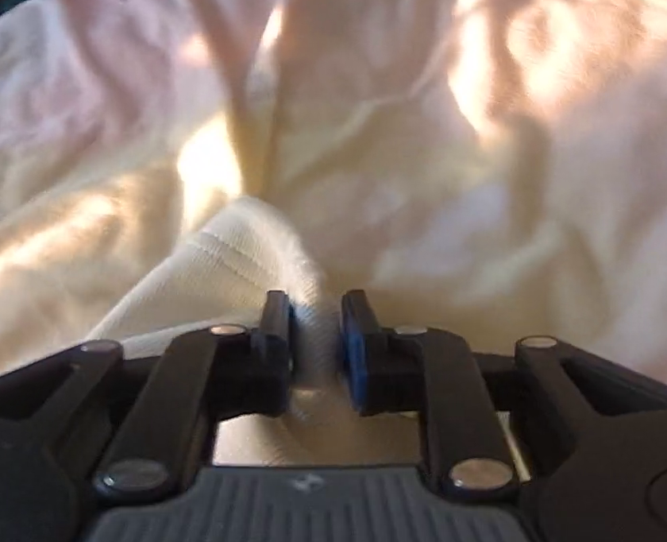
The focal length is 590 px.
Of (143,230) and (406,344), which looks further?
(143,230)

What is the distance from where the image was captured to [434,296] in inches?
6.90

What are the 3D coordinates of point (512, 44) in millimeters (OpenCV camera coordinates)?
(86, -105, 255)

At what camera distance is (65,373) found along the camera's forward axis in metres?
0.08

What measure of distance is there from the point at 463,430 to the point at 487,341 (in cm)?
9.5

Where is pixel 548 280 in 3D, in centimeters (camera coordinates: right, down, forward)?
(6.5, 0.4, 17.1)

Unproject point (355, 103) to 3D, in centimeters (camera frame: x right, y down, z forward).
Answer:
(1.0, -7.1, 24.5)

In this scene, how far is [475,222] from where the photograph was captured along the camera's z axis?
191 mm

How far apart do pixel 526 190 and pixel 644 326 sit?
0.07 meters

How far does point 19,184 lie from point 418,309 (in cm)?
19.4

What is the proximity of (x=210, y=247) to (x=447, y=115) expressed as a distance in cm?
12.0

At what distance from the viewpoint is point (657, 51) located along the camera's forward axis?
23.0 centimetres

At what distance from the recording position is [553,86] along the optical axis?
230 millimetres

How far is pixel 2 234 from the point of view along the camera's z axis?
0.731 ft

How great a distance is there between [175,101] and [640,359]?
0.744 ft

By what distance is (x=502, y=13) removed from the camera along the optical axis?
277 millimetres

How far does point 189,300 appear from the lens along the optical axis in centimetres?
15.1

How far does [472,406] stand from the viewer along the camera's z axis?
77mm

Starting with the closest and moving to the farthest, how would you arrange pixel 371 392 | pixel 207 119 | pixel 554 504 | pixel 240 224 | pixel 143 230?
pixel 554 504 → pixel 371 392 → pixel 240 224 → pixel 143 230 → pixel 207 119

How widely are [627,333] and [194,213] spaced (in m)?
0.15

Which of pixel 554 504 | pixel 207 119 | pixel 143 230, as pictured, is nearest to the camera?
pixel 554 504

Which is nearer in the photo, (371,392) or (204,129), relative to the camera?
(371,392)

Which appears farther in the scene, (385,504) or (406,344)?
(406,344)
